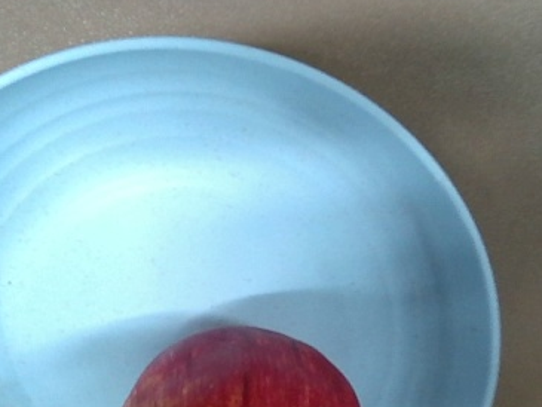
How far does the camera sit from the spot at pixel (415, 43), in cm? Roughly is fine. Spell it out.
Answer:
eighteen centimetres
Give the pixel coordinates of a plate. (Use "not visible" if it's out of view.)
Answer:
(95, 228)
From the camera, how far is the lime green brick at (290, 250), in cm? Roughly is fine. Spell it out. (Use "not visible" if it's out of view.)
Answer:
not visible
